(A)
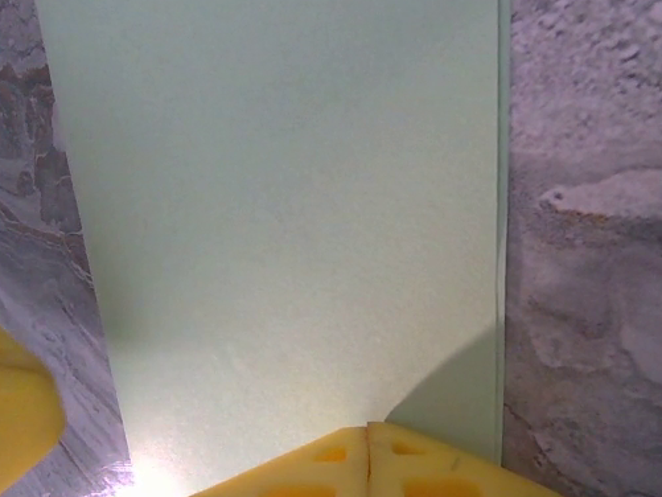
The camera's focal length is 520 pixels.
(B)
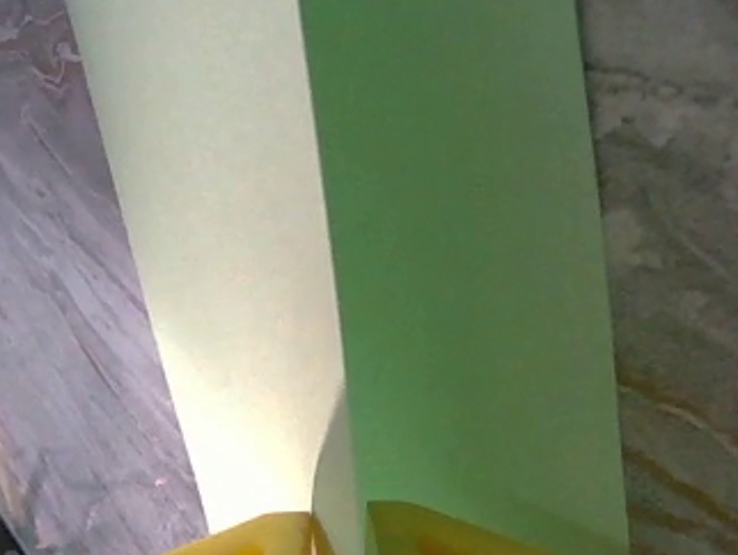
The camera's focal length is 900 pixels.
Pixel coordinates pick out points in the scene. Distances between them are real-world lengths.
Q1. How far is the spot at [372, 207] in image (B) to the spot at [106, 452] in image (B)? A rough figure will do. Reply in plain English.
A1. Straight line: 0.19 meters.

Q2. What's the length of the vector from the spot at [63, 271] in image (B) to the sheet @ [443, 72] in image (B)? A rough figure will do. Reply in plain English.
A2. About 0.16 meters, straight-line.

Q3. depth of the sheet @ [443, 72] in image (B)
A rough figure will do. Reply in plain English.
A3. The depth is 0.07 meters.

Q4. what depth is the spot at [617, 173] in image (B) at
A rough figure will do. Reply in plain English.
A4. I'd estimate 0.07 meters.

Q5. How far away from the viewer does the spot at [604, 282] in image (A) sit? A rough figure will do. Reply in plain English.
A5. Around 0.06 meters.

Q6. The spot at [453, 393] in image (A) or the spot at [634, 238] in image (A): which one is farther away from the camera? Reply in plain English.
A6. The spot at [453, 393] in image (A) is further.

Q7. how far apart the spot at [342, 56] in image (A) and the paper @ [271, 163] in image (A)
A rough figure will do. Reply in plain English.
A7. Close to 0.02 meters.

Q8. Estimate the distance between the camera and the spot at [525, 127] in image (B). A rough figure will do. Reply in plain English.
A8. Its depth is about 0.07 meters.

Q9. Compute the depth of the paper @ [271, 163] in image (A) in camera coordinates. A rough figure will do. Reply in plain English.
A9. 0.09 meters or so.

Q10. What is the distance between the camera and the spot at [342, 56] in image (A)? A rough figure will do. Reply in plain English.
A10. It's 0.08 meters away.

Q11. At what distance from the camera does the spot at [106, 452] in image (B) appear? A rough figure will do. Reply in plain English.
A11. It's 0.24 meters away.

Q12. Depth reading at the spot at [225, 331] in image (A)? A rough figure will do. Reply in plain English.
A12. 0.11 meters.

